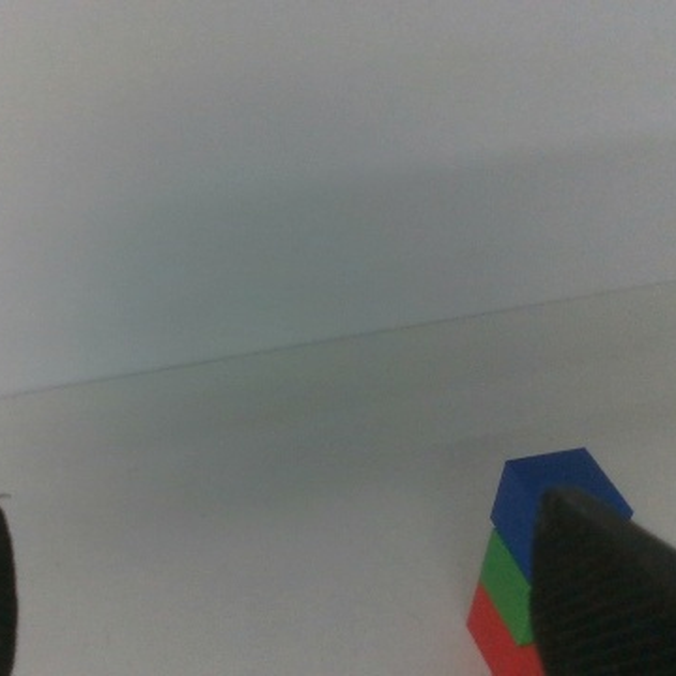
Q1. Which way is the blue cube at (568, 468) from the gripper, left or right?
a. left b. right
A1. b.

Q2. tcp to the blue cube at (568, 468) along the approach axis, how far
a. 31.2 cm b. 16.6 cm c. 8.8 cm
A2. a.

